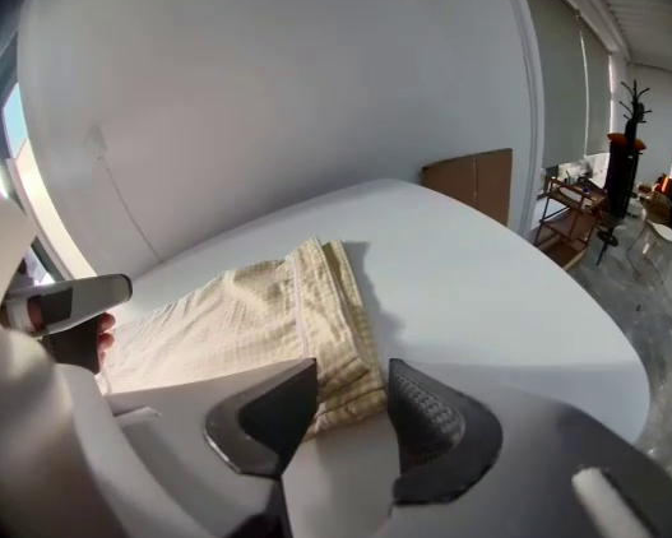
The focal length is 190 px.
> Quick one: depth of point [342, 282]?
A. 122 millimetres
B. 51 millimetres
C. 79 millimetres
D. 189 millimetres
D
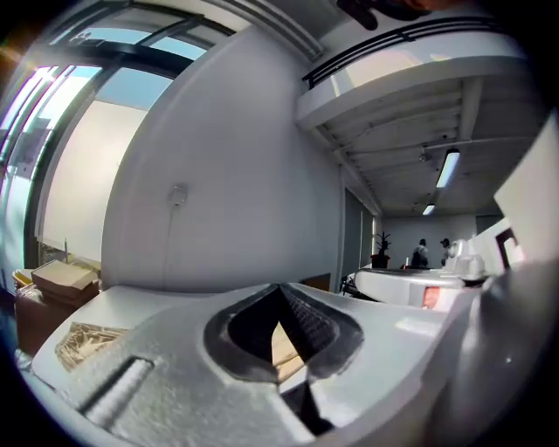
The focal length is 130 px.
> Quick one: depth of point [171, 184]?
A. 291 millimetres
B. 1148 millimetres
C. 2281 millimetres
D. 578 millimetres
D
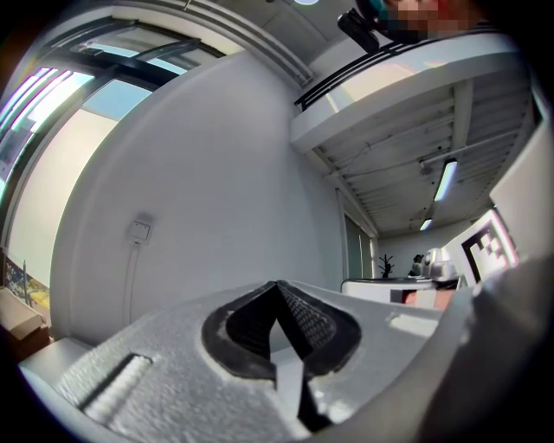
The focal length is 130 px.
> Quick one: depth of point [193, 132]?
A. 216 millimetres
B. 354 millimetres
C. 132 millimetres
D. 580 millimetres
D
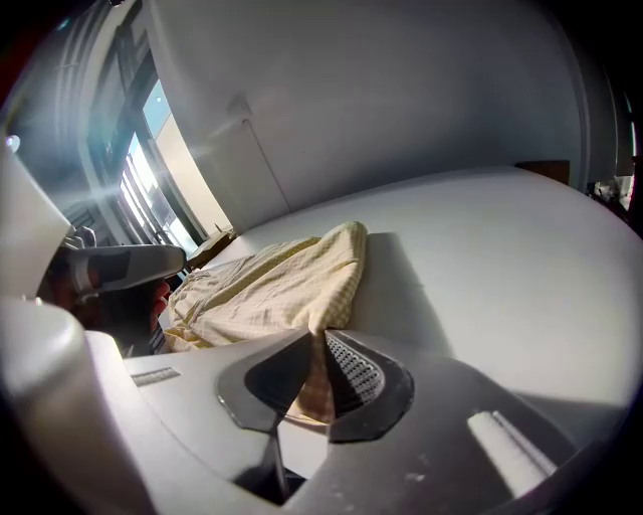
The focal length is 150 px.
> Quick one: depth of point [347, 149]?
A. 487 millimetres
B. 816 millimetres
A
